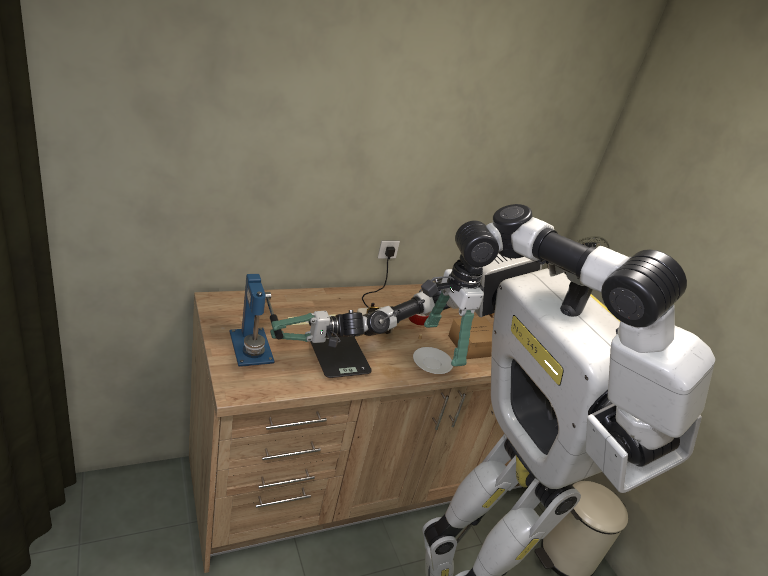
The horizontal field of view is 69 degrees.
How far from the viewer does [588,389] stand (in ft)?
3.916

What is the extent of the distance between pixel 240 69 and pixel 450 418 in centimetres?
143.4

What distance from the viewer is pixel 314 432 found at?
1.944 m

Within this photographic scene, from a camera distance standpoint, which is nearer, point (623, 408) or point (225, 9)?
point (623, 408)

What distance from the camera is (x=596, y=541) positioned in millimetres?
2309

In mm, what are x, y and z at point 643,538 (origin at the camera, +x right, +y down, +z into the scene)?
(1097, 1059, 2383)

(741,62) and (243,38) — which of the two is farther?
(741,62)

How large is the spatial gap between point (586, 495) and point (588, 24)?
188.2 centimetres

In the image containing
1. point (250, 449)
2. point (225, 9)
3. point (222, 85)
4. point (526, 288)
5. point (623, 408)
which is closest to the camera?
point (623, 408)

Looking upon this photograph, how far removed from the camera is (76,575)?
206.1 centimetres

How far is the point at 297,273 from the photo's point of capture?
226.0 centimetres

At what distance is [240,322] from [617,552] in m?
1.945

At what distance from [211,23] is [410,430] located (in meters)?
1.537

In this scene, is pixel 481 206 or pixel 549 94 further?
pixel 481 206

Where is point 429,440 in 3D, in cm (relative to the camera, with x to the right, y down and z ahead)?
(17.9, 60.1, 221.9)

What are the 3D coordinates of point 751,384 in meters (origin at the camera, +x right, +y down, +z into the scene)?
(1.268, 0.333, 1.945)

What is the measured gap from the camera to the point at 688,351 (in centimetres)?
96.0

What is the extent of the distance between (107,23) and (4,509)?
5.036 feet

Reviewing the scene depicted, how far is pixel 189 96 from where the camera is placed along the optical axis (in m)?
1.747

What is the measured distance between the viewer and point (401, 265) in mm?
2434

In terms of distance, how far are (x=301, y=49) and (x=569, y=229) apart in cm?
153.6

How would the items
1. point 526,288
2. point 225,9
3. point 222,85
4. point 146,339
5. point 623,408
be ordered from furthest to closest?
point 146,339 → point 222,85 → point 225,9 → point 526,288 → point 623,408

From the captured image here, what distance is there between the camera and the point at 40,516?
2091 mm
